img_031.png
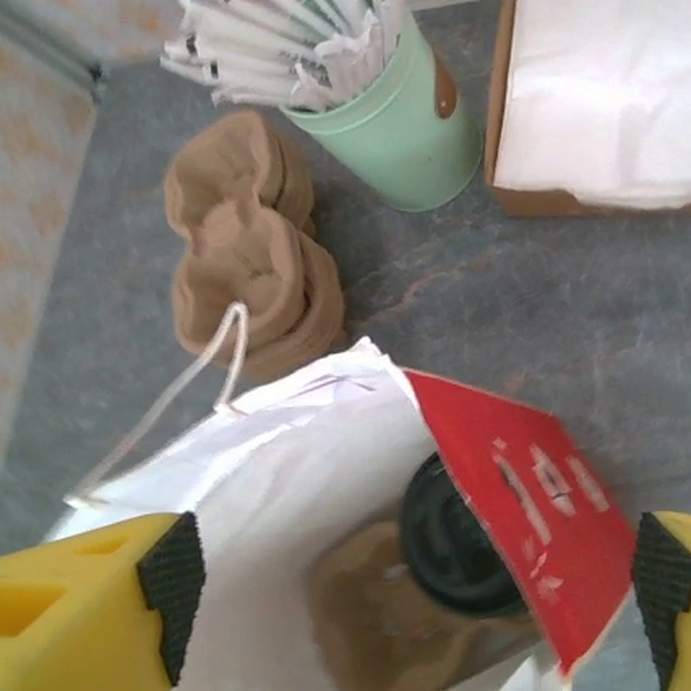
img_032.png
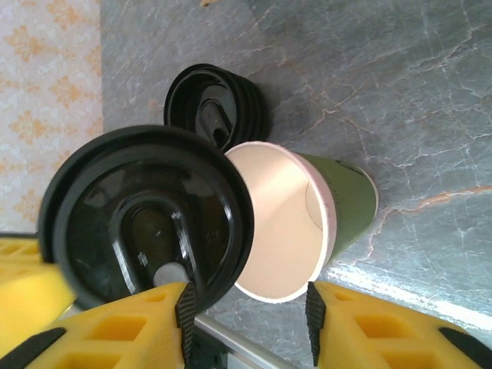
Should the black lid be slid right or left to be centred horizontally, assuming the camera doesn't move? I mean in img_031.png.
left
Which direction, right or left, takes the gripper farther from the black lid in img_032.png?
right
